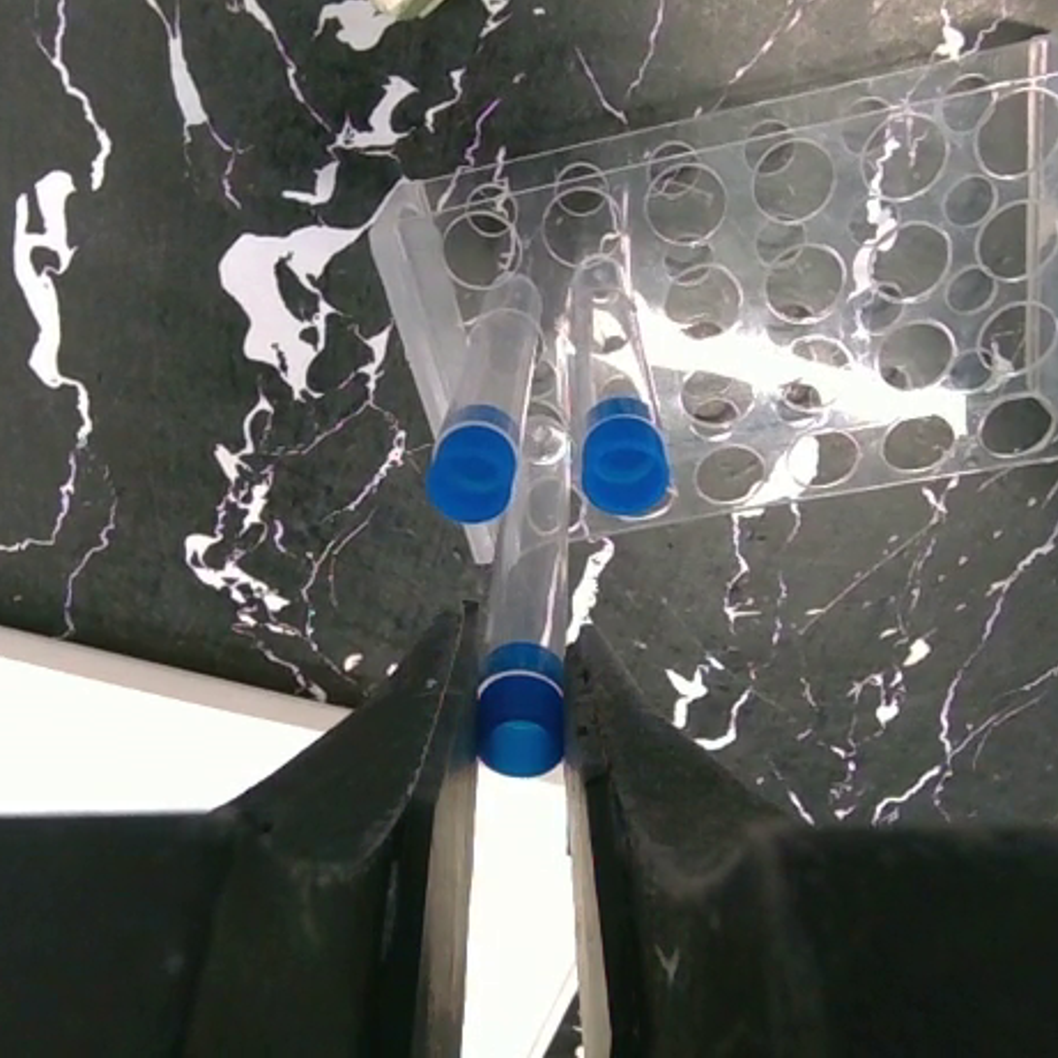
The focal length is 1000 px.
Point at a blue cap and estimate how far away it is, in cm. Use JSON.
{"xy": [624, 465], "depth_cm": 14.6}
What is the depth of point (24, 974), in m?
0.030
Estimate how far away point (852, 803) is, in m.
0.299
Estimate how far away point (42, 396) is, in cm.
23.9
